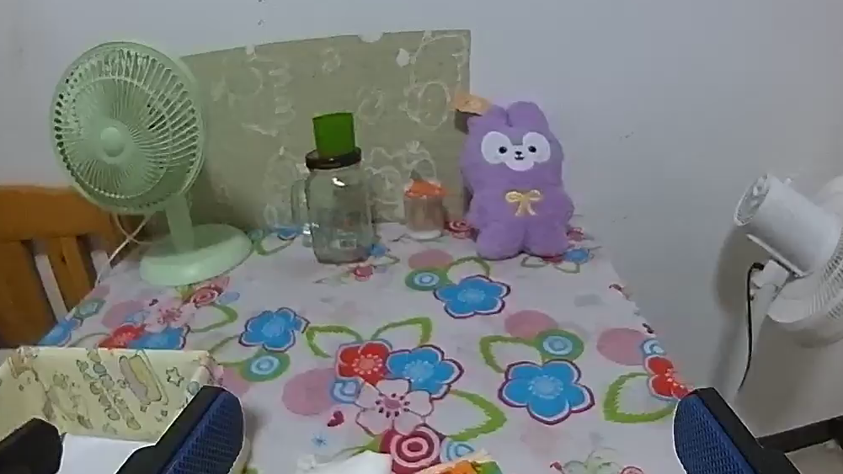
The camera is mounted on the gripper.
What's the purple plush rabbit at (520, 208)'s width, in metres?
0.123 metres

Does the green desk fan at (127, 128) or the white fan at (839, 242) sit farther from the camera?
The white fan

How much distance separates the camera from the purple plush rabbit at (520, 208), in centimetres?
64.1 centimetres

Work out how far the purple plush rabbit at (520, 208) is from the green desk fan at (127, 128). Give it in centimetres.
48.0 centimetres

